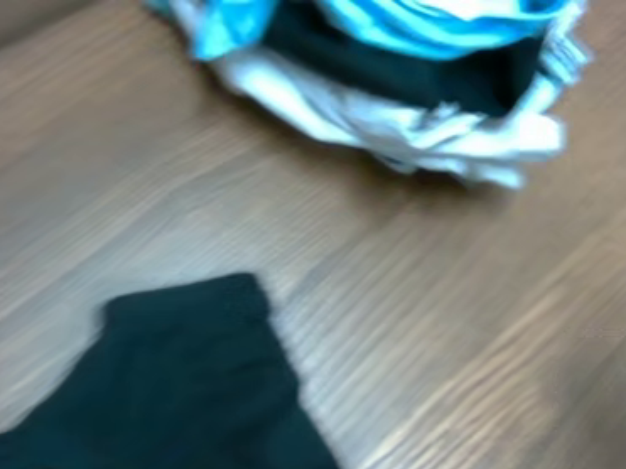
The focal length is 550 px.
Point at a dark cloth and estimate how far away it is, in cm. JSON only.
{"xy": [483, 81], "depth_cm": 33.0}
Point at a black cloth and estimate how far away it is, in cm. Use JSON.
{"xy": [174, 436], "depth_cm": 32.8}
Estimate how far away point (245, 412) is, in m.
0.341
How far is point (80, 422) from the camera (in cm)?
31.8
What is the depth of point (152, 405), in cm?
33.0
